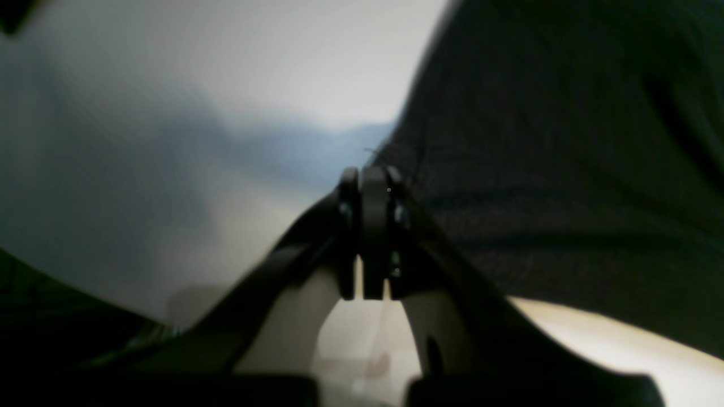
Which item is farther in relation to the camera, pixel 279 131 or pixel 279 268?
pixel 279 131

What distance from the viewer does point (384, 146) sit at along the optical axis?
0.229m

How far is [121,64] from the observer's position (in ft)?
0.831

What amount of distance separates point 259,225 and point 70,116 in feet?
0.600

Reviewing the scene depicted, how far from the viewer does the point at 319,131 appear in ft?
0.779

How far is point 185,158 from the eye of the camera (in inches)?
9.51

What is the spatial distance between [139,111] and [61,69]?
7.2 cm

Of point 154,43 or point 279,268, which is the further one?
point 154,43

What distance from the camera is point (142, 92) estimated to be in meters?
0.251

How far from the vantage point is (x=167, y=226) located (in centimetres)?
23.3

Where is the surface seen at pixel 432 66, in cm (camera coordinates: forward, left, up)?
(23.5, -5.0, 10.8)

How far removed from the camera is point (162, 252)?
9.03 inches

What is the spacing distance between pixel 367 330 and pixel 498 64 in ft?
0.718

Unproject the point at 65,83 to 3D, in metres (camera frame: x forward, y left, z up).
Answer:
(0.246, 0.247, 0.101)

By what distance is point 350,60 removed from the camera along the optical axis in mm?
246

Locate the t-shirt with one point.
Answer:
(566, 159)

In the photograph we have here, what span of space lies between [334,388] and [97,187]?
237mm
